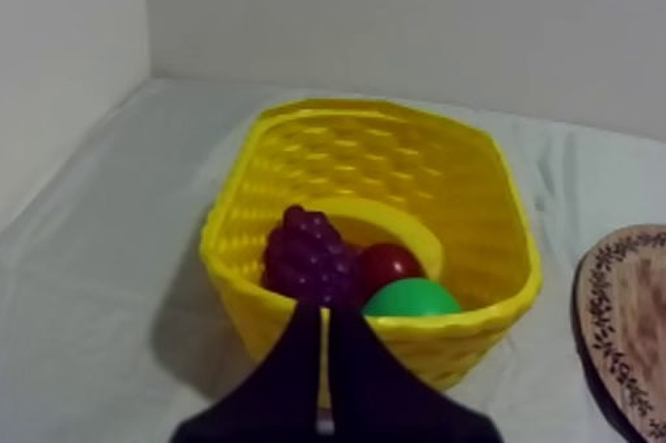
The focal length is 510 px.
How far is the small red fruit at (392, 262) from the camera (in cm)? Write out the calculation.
Actual span ~ 4.4 cm
Edge pixels: (357, 276), (413, 255)
Span in pixels = sqrt((413 - 357)**2 + (276 - 255)**2) = 60 px
Depth = focal length * actual span / span in pixels = 510 * 4.4 / 60 = 37.4 cm
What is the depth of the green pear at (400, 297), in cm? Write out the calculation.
Actual span ~ 4.9 cm
Edge pixels: (372, 297), (451, 297)
Span in pixels = 451 - 372 = 79 px
Depth = focal length * actual span / span in pixels = 510 * 4.9 / 79 = 31.6 cm
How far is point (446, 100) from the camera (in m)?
0.696
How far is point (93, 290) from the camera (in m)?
0.392
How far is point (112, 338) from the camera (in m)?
0.351
